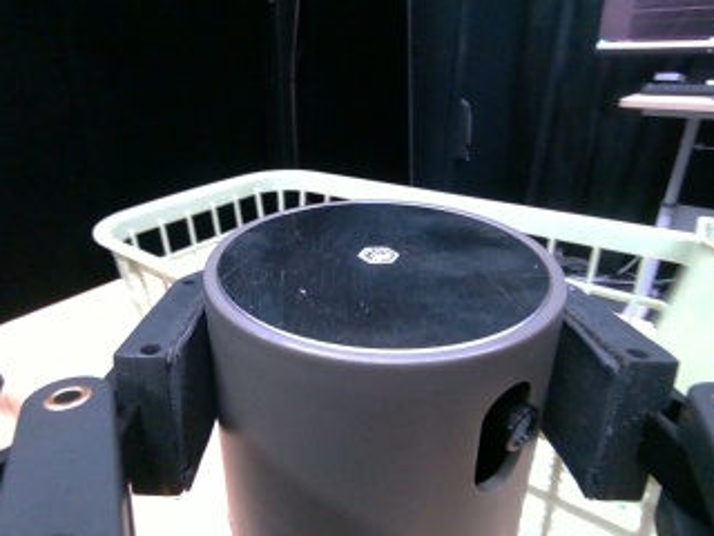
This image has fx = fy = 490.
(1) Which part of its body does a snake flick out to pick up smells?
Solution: Its forked tongue
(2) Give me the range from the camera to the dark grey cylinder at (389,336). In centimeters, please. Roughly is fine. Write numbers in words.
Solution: Seven centimetres.
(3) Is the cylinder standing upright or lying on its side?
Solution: The cylinder is standing upright.
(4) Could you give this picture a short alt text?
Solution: Gripper holding a grey cylinder by a pale basket
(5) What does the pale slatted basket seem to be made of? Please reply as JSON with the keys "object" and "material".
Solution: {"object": "basket", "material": "plastic"}
